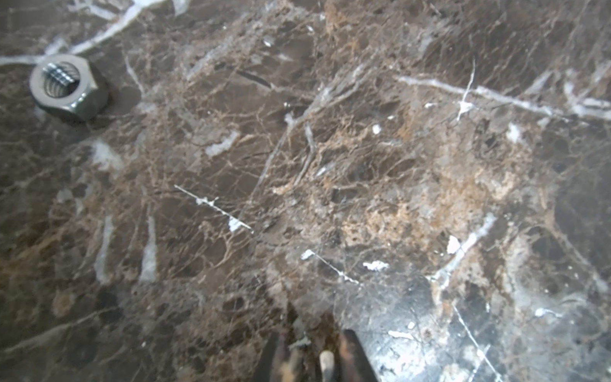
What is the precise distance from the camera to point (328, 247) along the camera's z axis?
0.107 metres

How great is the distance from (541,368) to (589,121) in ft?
0.375

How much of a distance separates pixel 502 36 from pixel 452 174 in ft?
0.258

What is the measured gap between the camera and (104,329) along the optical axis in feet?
0.314

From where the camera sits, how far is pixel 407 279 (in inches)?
4.20

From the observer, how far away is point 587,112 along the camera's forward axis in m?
0.129

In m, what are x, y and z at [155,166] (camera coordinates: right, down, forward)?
(-0.061, -0.009, 0.108)

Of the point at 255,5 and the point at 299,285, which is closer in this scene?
the point at 299,285

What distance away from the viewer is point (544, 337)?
0.106 m

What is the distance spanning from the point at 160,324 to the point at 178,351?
11 millimetres

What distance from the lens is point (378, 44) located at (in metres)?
0.127

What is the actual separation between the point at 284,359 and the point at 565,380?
0.389ft

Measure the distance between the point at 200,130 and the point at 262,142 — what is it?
2.7 cm

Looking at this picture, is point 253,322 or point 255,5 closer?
point 253,322

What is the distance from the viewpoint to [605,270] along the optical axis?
114 mm

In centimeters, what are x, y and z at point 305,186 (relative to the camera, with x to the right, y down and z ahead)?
(0.0, -0.2, 11.1)

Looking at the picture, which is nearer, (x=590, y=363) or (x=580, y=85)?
(x=590, y=363)

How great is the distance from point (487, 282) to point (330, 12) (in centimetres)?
13.8

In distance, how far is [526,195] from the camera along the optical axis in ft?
0.386

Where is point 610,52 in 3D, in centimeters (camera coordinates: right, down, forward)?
(16.5, -7.0, 13.7)

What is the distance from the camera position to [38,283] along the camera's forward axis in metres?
0.097
